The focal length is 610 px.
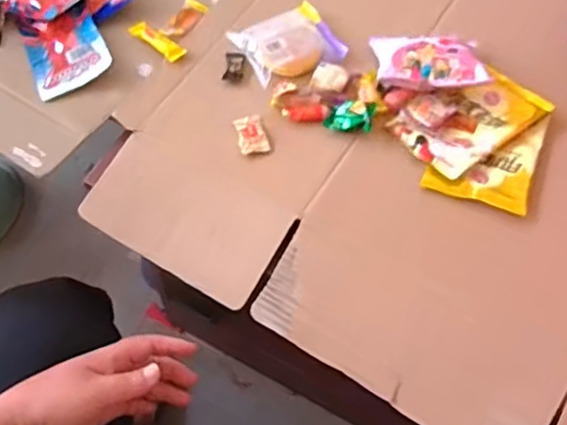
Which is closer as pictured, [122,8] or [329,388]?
[122,8]

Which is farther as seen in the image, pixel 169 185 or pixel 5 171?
pixel 5 171

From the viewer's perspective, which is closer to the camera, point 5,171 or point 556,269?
point 556,269

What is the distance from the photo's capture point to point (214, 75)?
719 millimetres

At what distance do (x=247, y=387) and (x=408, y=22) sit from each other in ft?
2.022

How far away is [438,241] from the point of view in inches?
24.33

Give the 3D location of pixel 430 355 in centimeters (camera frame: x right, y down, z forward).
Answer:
(12.9, 12.8, 56.5)

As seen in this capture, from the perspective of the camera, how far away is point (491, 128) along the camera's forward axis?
26.46 inches

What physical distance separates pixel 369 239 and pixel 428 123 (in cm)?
14.6

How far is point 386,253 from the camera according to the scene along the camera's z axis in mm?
612

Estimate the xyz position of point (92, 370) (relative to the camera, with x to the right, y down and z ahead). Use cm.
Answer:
(-15.4, 12.8, 48.2)

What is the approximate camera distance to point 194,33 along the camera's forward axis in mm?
751

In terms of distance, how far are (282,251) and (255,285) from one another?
0.145ft

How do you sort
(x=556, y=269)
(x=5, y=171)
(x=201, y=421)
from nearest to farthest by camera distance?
(x=556, y=269) < (x=201, y=421) < (x=5, y=171)

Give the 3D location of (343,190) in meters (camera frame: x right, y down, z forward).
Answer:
(0.061, -0.023, 0.640)

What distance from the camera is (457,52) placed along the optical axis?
2.251ft

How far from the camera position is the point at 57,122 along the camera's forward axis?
0.684 m

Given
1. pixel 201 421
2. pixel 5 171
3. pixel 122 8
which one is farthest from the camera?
pixel 5 171

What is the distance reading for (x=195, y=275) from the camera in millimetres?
614

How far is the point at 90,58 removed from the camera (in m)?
0.713

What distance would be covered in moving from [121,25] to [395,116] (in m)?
0.358

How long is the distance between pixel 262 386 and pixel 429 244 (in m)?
0.506

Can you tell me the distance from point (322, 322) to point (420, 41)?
33.5 cm
